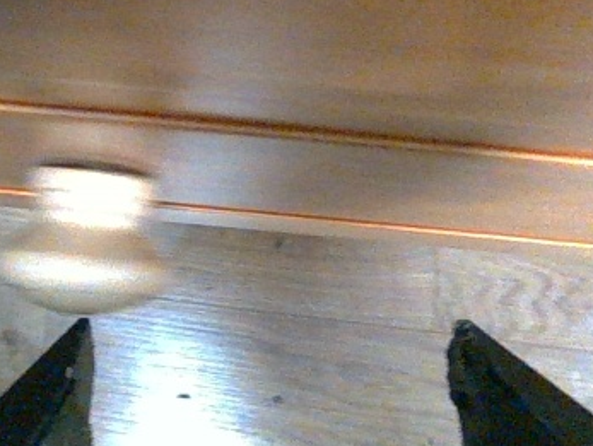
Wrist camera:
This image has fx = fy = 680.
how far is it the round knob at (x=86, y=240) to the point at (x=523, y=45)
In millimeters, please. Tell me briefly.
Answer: The Euclidean distance from the round knob at (x=86, y=240) to the point at (x=523, y=45) measures 59 millimeters.
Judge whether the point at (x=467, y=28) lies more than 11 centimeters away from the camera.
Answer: nope
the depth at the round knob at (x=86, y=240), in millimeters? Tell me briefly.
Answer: From the lens, the round knob at (x=86, y=240) is about 91 millimeters away.
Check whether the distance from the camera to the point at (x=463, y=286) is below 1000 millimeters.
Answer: yep
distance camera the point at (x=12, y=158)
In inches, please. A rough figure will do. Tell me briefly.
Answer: From the viewpoint of this photo, the point at (x=12, y=158) is 4 inches away.
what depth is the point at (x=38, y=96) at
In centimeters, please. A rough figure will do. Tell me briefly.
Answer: The point at (x=38, y=96) is at a depth of 8 centimeters.
